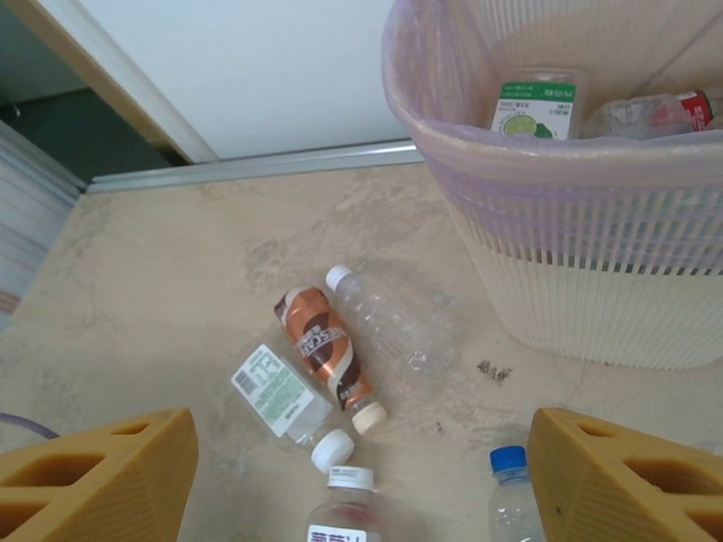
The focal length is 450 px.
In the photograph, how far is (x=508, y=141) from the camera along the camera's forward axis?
0.561 feet

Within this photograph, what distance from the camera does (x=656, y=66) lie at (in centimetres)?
35.1

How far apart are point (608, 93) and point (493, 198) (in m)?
0.257

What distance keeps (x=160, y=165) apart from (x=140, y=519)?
0.956 meters

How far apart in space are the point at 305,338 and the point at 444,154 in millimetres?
299

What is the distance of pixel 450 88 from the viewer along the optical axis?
0.281 m

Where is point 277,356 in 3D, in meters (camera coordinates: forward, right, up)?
(0.472, -0.086, -0.093)

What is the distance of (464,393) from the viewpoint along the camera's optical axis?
1.394ft

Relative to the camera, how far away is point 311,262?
57.1cm

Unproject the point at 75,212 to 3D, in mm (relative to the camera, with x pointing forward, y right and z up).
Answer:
(835, -537, 105)

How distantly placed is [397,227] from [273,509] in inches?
13.24

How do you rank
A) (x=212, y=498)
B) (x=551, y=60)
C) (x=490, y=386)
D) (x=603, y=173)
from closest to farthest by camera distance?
(x=603, y=173) < (x=551, y=60) < (x=490, y=386) < (x=212, y=498)

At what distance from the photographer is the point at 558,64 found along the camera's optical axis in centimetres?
37.0

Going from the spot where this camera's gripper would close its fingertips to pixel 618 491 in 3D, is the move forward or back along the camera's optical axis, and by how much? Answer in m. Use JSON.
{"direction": "back", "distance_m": 0.031}

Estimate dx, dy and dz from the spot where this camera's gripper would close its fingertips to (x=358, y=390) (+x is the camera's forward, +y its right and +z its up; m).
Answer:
(0.334, -0.001, -0.083)

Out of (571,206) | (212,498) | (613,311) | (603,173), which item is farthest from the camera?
(212,498)

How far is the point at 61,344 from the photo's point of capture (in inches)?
26.24

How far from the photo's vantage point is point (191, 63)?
0.652 meters

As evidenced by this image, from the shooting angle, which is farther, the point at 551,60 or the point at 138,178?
the point at 138,178

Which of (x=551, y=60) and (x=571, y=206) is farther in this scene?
(x=551, y=60)

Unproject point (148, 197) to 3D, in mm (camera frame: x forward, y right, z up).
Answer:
(772, -367, 124)

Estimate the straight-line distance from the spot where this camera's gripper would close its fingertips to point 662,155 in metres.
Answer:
0.138

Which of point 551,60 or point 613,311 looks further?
point 551,60

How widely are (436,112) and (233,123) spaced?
0.576 metres

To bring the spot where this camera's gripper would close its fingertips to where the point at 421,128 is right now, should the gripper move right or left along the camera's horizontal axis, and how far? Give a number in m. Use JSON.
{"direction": "right", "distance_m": 0.026}

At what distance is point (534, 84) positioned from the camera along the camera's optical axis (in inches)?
13.32

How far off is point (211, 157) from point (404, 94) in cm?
72.4
